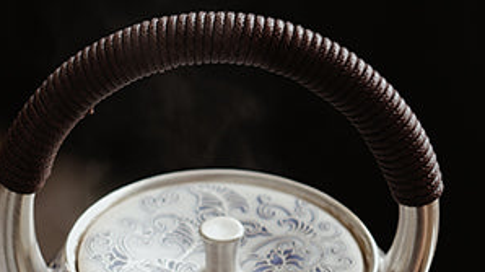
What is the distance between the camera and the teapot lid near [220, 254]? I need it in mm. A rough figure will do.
855 mm
